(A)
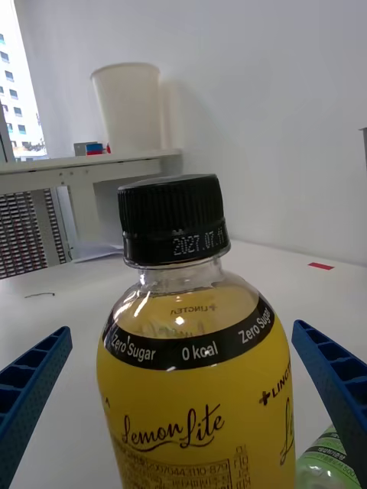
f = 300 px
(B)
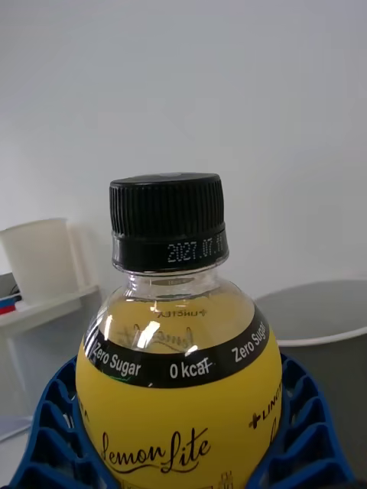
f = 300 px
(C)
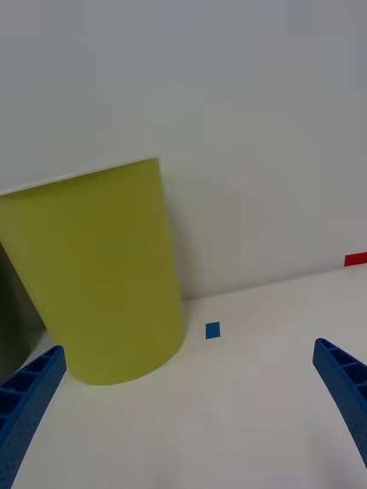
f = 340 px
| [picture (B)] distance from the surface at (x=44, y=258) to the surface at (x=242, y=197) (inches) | 25 |
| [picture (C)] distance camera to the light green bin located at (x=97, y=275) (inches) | 13 |
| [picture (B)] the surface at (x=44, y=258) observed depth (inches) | 34 |
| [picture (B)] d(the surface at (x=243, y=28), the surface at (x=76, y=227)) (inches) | 27 |
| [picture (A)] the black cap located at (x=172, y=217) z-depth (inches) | 3 |
